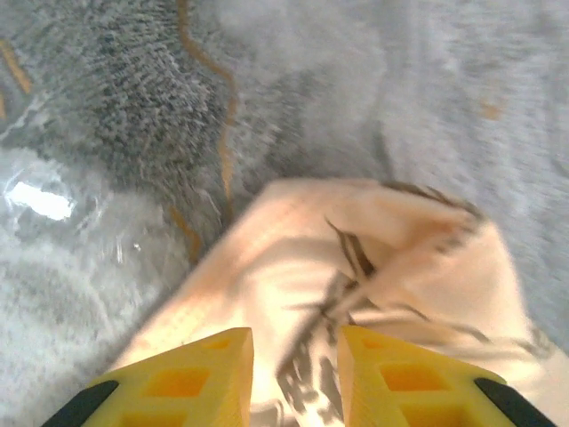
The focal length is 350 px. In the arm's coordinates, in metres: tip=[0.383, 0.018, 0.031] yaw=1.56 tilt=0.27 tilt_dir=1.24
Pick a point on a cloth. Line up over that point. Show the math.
Cloth: pixel (405, 260)
Going straight down, the gripper lands at: (281, 305)
Gap right in the image ≈ 0.029 m
Gap up in the image ≈ 0.022 m
Image right, in the arm's axes = (cos(yaw), sin(yaw)) = (cos(1.56), sin(1.56)) = (0.011, 1.000)
Image up, in the arm's axes = (-sin(yaw), cos(yaw)) = (-1.000, 0.011)
Move = gap right × image right + gap up × image up = 0.029 × (0.011, 1.000) + 0.022 × (-1.000, 0.011) = (-0.022, 0.029) m
Goal = tip + move = (0.383, 0.018) + (-0.022, 0.029) = (0.361, 0.047) m
Distance to move = √((-0.022)² + 0.029²) = 0.036 m
Lined up before the move (within 0.02 m)? 0.036 ≥ 0.02, so no
